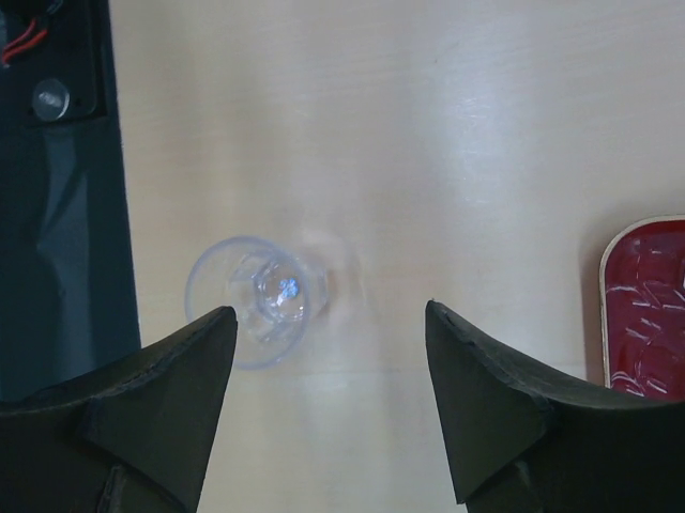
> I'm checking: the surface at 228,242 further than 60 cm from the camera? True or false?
false
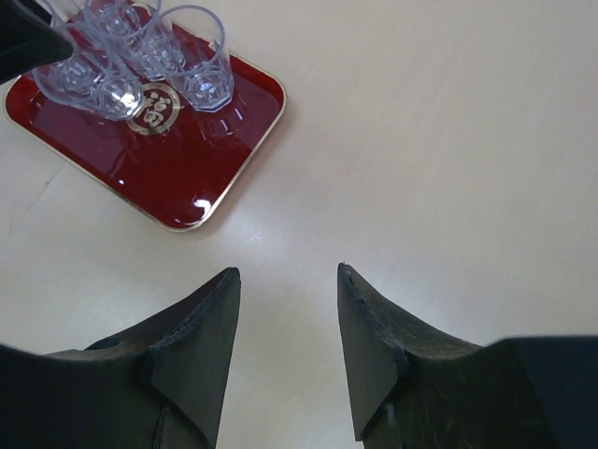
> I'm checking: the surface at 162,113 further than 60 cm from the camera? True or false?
false
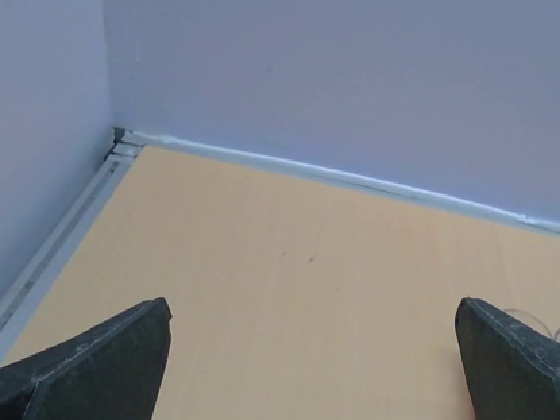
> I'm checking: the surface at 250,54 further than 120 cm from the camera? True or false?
false
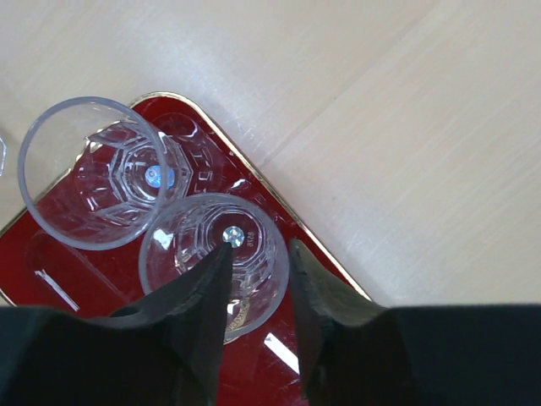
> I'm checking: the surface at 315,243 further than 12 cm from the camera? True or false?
true
